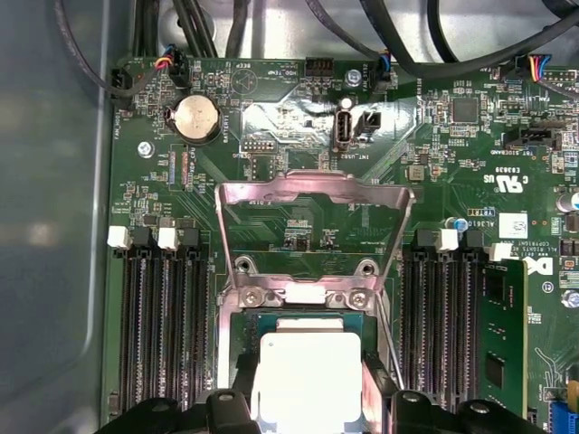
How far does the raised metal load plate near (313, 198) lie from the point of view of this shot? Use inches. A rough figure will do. The camera is 6 inches from the raised metal load plate near (313, 198).
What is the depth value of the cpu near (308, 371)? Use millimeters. Estimated at 148 millimeters.
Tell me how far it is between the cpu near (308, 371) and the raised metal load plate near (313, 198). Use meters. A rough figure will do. 0.07 meters or so.
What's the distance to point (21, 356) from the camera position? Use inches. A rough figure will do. I'd estimate 5 inches.
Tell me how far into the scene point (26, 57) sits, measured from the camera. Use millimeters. Close to 116 millimeters.
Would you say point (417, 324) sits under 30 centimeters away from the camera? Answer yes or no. Yes
